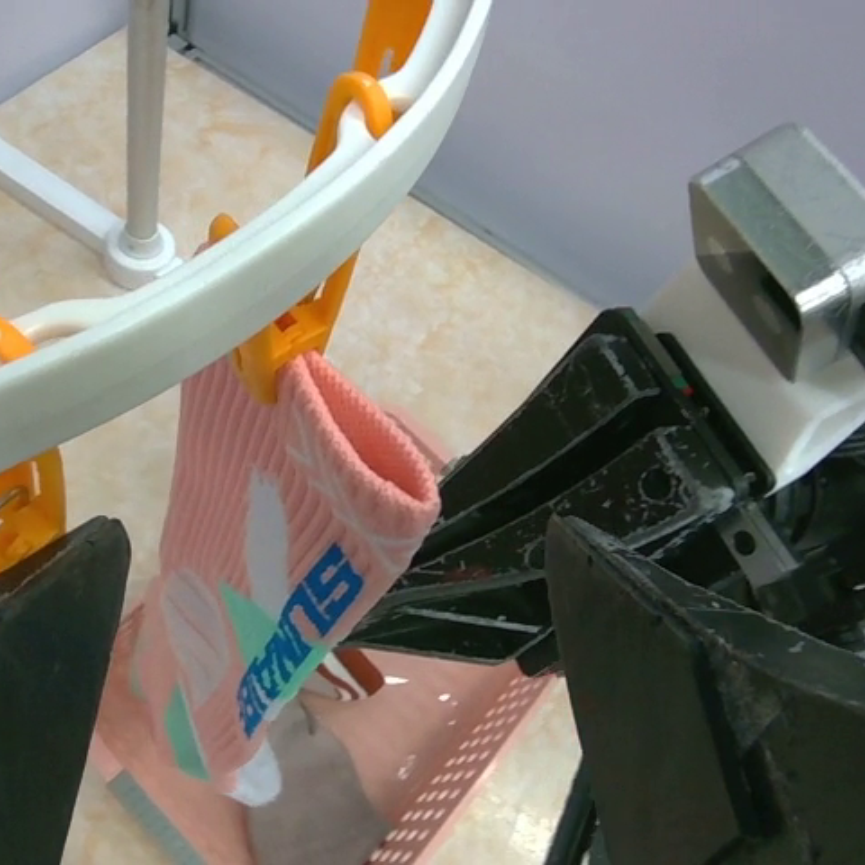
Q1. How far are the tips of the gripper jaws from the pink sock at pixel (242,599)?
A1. 6.3cm

